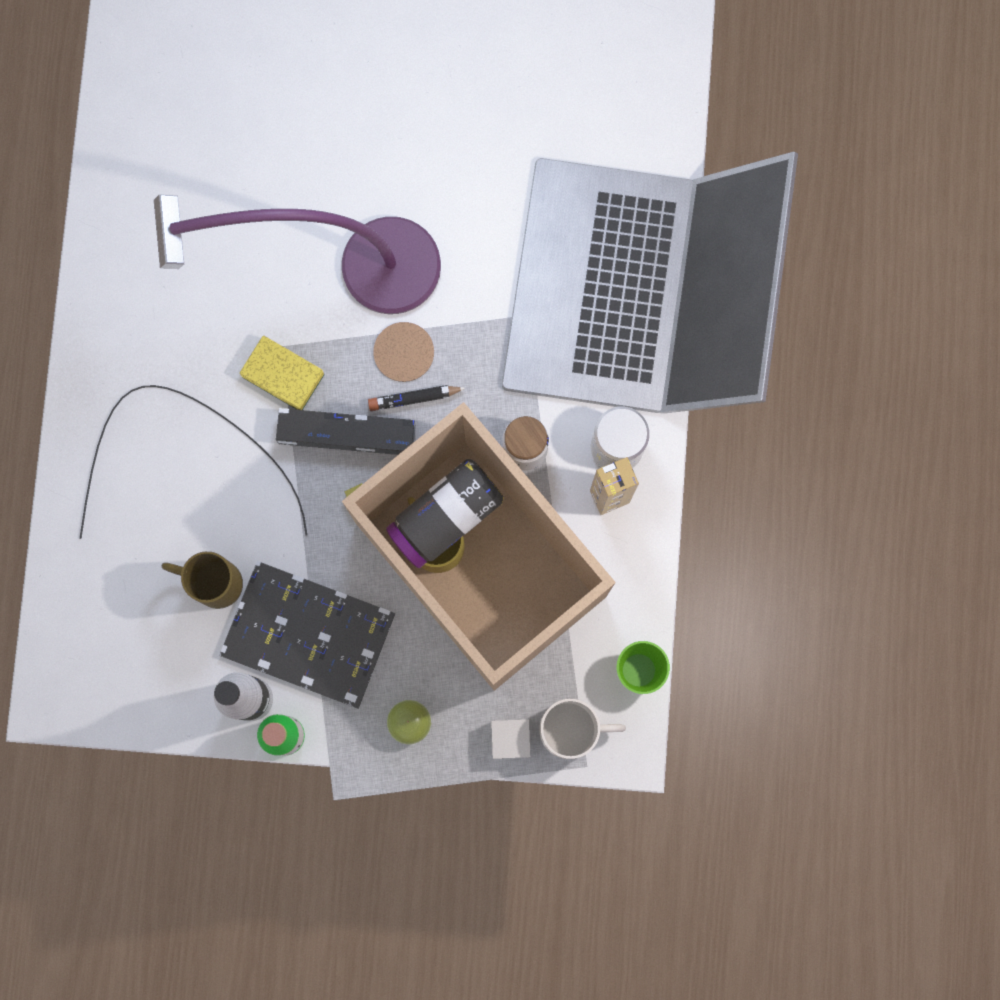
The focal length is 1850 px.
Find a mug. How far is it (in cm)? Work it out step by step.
Location: (209, 579)
Edges: (189, 558), (233, 602)
Size in pixels = sqrt((233 - 189)^2 + (602 - 558)^2) = 62 px
True size ≈ 8.5 cm
Depth = focal length * true size / size in pixels = 1850 * 8.5 / 62 = 253.6 cm
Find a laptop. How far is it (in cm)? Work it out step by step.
Location: (650, 285)
Edges: (631, 407), (662, 175)
Size in pixels = sqrt((662 - 631)^2 + (407 - 175)^2) = 234 px
True size ≈ 33.6 cm
Depth = focal length * true size / size in pixels = 1850 * 33.6 / 234 = 265.6 cm
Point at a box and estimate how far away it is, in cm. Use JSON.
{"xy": [344, 431], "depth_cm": 253.2}
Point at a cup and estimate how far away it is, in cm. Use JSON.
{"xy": [643, 667], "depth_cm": 252.0}
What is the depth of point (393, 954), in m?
3.104
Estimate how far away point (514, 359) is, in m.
2.571
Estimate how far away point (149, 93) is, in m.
2.639
